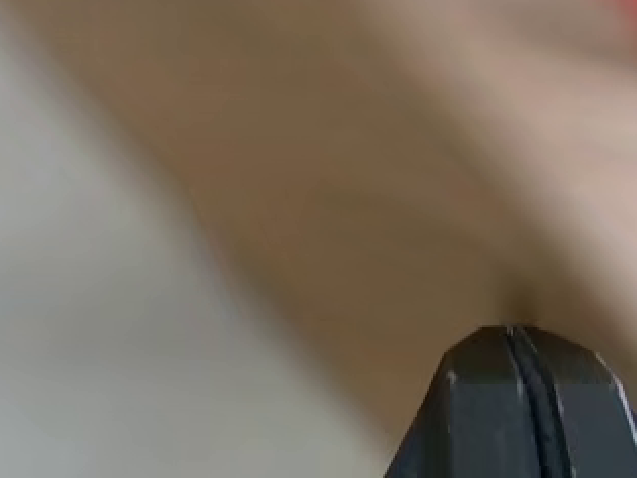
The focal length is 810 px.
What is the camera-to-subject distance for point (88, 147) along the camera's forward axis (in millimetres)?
128

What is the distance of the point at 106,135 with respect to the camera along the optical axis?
125 mm

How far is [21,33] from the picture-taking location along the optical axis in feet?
0.407

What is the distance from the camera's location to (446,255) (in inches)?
3.60

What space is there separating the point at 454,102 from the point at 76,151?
6.6 cm

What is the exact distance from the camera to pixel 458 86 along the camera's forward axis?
0.084 meters

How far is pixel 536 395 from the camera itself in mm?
71

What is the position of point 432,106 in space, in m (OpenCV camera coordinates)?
(0.012, -0.014, 0.084)

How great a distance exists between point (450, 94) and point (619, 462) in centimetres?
4.1

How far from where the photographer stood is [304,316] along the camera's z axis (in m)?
0.111

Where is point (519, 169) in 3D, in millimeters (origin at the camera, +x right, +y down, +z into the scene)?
(22, -7, 85)

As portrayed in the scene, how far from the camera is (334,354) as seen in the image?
111mm

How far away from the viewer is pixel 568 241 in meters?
0.085

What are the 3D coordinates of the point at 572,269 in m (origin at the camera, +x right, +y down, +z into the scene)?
(0.028, 0.003, 0.085)
